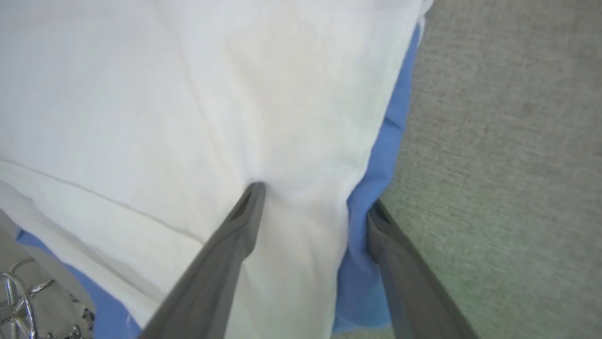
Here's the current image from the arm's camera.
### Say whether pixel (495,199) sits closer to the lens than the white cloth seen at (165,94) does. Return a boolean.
True

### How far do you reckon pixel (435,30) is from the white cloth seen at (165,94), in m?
0.128 m.

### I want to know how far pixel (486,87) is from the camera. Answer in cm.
7.9 cm.

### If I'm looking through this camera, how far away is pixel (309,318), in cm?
10.0 cm.

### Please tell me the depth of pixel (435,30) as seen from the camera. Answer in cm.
8.4 cm.

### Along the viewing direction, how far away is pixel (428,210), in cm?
8.5 cm.

